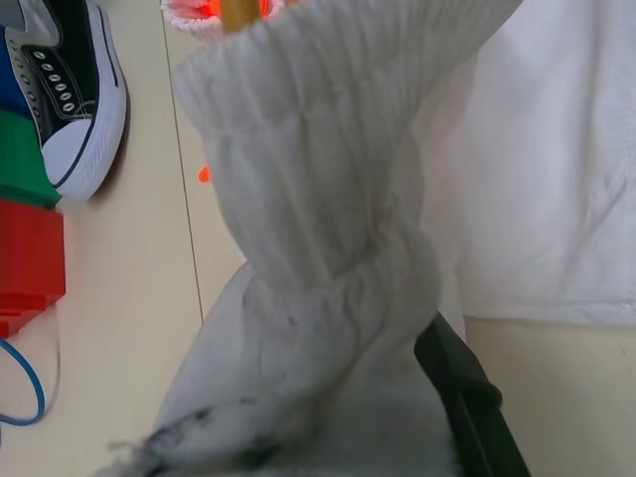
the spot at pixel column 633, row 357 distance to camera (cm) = 13
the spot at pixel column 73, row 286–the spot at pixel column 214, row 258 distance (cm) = 22
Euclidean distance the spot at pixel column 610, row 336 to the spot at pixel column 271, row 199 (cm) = 13
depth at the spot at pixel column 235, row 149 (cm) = 6
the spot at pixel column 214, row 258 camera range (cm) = 26
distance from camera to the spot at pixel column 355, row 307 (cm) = 7
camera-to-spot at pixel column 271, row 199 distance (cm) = 6
